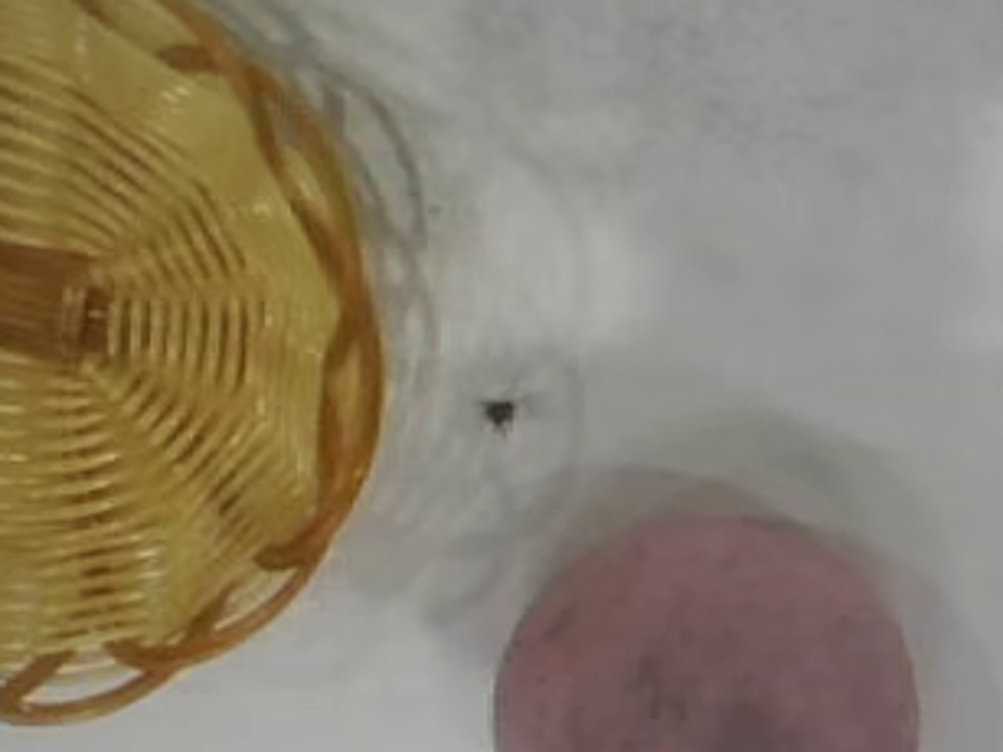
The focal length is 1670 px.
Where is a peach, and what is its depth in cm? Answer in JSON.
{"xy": [707, 727], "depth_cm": 22.6}
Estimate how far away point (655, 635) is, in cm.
23.3
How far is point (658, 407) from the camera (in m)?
0.272
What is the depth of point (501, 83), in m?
0.264
